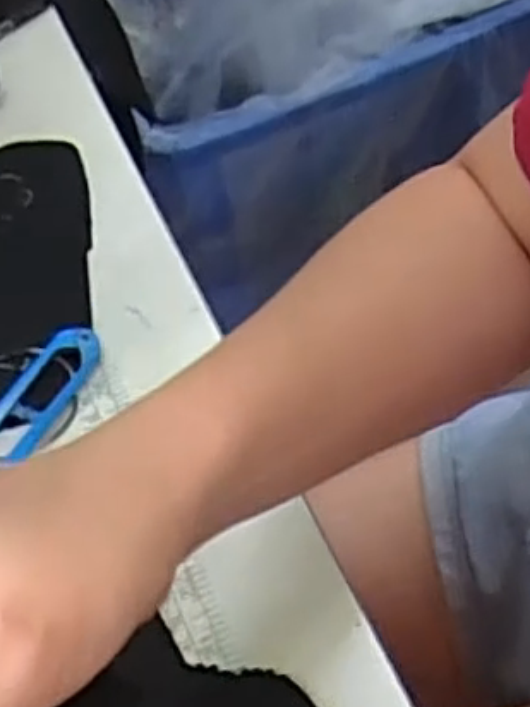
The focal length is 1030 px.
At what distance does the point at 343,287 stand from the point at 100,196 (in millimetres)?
232

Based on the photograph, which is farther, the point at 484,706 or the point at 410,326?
the point at 484,706

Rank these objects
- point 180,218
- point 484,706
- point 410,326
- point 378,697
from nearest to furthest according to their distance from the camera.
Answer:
1. point 410,326
2. point 378,697
3. point 484,706
4. point 180,218

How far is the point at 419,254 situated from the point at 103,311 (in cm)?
19.1

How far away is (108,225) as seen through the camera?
1.729 ft

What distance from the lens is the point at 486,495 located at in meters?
0.575

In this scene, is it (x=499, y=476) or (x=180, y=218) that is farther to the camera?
(x=180, y=218)

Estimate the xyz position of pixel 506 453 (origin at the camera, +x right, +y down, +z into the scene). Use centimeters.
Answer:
(13.7, 5.6, 58.6)

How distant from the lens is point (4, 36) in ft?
2.029

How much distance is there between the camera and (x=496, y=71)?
89.6cm

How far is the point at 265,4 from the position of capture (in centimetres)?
93.3

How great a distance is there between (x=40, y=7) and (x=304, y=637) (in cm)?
42.4

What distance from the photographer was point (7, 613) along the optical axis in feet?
0.734

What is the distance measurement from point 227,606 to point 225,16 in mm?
679

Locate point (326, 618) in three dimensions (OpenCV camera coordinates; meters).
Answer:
(0.024, 0.102, 0.414)

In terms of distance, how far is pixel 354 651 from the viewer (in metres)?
0.408

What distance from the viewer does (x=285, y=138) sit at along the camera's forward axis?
84.7cm

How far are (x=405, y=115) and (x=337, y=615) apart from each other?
589mm

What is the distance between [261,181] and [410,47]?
17.0cm

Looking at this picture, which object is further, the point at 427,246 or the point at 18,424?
the point at 18,424

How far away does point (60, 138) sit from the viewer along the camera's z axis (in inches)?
22.43

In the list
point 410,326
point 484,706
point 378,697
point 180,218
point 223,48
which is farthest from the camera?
point 223,48

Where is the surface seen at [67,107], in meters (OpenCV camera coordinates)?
(-0.111, -0.138, 0.572)
